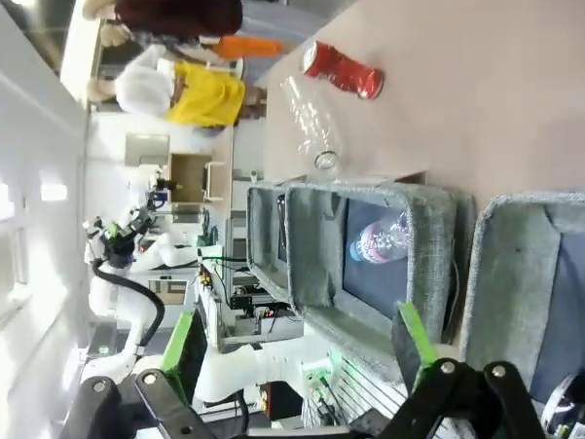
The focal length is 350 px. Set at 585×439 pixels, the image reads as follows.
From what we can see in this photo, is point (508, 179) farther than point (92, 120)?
No

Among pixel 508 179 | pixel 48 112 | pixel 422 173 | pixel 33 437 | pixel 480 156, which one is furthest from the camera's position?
pixel 48 112

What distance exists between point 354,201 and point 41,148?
12.600 ft

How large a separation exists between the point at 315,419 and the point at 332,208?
0.74 metres

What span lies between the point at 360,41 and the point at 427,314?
0.45 metres

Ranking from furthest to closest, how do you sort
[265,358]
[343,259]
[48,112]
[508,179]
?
[48,112]
[265,358]
[343,259]
[508,179]

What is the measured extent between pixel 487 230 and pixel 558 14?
22.6 centimetres

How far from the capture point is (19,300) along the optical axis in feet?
7.99

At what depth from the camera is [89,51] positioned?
466.7 centimetres

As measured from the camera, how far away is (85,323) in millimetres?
4503

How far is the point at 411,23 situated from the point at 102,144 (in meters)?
5.64

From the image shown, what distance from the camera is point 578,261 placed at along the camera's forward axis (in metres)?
0.23

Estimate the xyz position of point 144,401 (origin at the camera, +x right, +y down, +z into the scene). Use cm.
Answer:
(-4.3, 5.3, 8.7)

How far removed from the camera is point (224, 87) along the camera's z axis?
88.71 inches

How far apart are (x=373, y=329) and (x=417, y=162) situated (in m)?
0.25

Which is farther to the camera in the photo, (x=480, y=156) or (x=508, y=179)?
(x=480, y=156)

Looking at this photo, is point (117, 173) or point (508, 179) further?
point (117, 173)

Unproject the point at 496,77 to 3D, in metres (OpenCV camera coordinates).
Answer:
(0.214, -0.149, 0.304)

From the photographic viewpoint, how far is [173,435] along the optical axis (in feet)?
0.24

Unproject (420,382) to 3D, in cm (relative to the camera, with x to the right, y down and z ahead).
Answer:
(3.9, 4.8, 9.3)

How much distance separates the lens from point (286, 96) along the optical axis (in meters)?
0.85

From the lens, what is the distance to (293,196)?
0.55 metres

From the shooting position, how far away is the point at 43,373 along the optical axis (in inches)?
105.61
